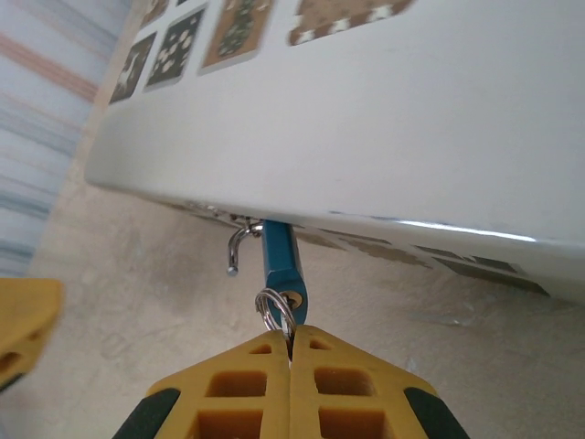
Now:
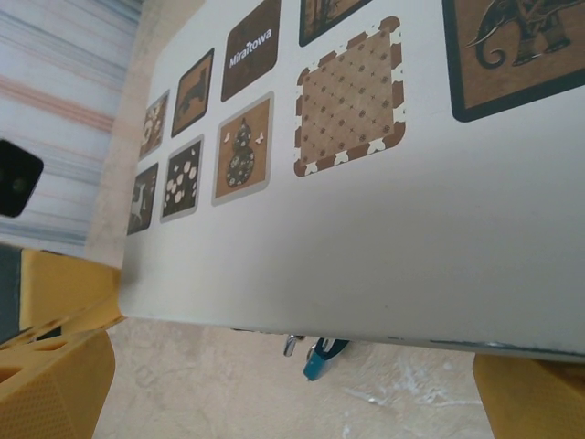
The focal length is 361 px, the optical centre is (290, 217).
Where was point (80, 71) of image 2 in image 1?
[67, 31]
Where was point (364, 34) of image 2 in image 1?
out of view
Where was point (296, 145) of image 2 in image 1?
moved
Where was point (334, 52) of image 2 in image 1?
out of view
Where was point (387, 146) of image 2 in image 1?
moved
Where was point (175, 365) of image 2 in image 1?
[158, 325]
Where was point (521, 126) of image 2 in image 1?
out of view
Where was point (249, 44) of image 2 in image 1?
out of view
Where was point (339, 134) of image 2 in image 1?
moved
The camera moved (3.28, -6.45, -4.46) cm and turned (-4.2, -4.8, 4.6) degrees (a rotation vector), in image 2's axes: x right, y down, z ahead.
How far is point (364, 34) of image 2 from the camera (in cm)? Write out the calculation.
In image 1: out of view, so can't triangulate
Depth by eye ≈ 10.7 cm
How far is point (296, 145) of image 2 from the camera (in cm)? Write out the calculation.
In image 1: it moved, so can't triangulate
Depth by eye ≈ 11.9 cm
